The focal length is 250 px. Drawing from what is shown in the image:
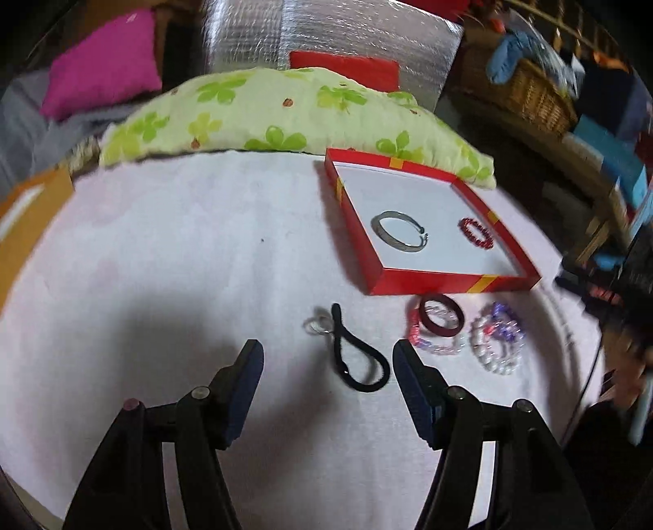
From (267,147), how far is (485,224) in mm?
395

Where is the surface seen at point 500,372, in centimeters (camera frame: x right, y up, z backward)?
(16.1, -8.6, -17.8)

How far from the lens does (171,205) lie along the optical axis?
249 mm

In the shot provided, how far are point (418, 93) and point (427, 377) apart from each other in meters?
1.118

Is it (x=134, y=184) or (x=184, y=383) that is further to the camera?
(x=134, y=184)

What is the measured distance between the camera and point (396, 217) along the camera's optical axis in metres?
0.290

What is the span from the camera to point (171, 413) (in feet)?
0.231

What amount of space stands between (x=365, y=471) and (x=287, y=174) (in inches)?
14.06

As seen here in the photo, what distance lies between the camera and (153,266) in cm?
18.7

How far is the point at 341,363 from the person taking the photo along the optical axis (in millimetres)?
165

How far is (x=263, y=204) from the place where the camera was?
0.275 m

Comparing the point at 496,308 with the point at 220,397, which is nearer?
the point at 220,397

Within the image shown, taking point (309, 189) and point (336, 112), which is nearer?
point (309, 189)

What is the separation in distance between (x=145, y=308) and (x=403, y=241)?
10.06 inches

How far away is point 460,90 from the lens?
0.637 m

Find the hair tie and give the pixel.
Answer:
(359,359)

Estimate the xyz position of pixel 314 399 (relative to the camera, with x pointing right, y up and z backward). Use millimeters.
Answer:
(-7, -77, -147)

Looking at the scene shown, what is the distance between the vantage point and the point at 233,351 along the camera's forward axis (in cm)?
15.7
